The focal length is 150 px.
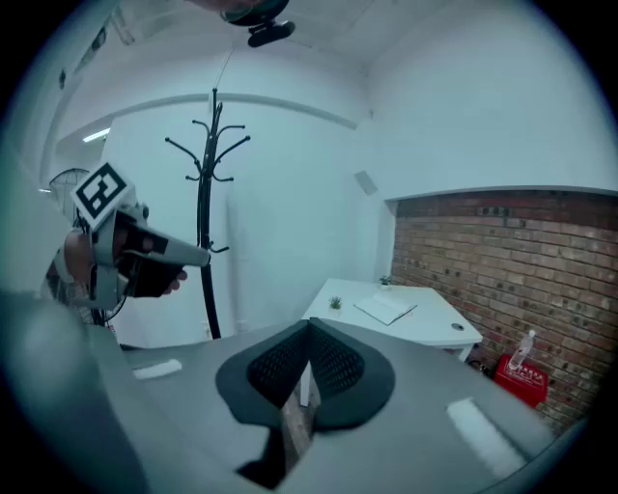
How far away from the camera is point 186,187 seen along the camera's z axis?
75.1cm

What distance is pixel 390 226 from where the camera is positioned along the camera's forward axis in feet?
3.995

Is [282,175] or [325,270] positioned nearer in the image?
[282,175]

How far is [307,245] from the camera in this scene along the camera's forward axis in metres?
1.112

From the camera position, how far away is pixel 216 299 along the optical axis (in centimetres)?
91.1

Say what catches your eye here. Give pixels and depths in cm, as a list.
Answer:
- notebook [386,310]: 62.8 cm

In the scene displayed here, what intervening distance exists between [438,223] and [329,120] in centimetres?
124.7

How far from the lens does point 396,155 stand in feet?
3.219

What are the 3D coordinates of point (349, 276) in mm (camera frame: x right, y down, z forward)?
(355, 279, 1268)

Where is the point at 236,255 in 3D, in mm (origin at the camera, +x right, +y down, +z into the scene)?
(-501, 67, 935)

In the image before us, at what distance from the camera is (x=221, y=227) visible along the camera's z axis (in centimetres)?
88.2

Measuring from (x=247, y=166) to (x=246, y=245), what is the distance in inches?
21.76

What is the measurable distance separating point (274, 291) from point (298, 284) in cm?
19.4

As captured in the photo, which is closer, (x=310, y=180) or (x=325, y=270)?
(x=310, y=180)

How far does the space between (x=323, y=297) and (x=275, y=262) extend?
0.445 meters

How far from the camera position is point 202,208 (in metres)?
0.517

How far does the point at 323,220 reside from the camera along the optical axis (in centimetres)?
114.2
